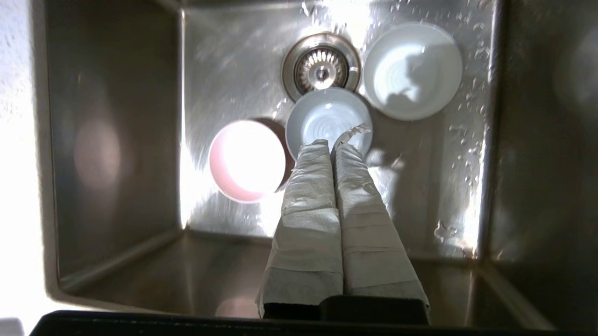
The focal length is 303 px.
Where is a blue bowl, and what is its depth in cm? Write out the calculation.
Position in the image: (327, 117)
Edge pixels: (285, 129), (368, 110)
Size in pixels = √((368 − 285)² + (129 − 110)²) = 85 px
True size ≈ 12.1 cm
Depth = focal length × true size ÷ size in pixels = 303 × 12.1 ÷ 85 = 43.1 cm
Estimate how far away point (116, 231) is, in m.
0.408
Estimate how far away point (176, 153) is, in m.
0.516
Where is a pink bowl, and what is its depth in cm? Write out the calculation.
Position in the image: (246, 162)
Edge pixels: (246, 120), (246, 203)
Size in pixels = 203 − 120 = 83 px
True size ≈ 12.8 cm
Depth = focal length × true size ÷ size in pixels = 303 × 12.8 ÷ 83 = 46.7 cm
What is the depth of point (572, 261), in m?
0.242
